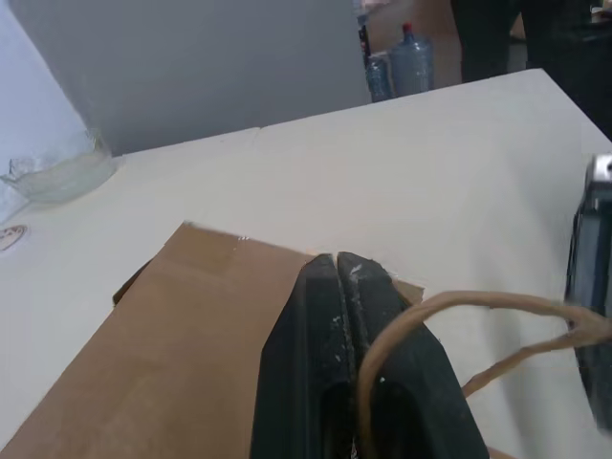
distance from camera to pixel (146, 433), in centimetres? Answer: Approximately 10.5 centimetres.
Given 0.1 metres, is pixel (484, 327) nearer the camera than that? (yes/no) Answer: no
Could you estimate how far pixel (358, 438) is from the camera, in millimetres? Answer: 60 millimetres or so.
